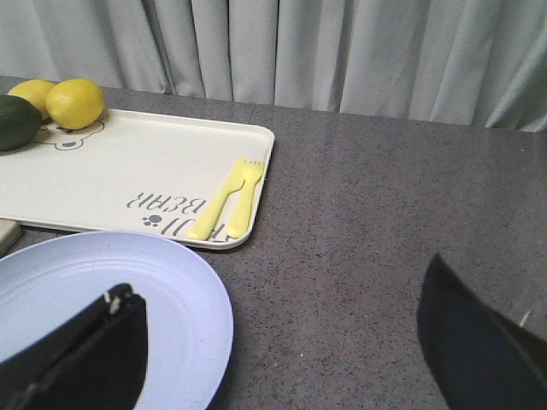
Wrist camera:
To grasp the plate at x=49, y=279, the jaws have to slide left.
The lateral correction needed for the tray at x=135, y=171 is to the left.
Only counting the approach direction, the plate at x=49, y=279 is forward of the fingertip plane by 220 mm.
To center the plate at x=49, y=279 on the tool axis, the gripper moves 196 mm left and 127 mm down.
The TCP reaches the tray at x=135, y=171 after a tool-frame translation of 175 mm left, 86 mm down and 405 mm forward.
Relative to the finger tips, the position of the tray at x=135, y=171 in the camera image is higher.
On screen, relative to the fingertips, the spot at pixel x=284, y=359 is lower.
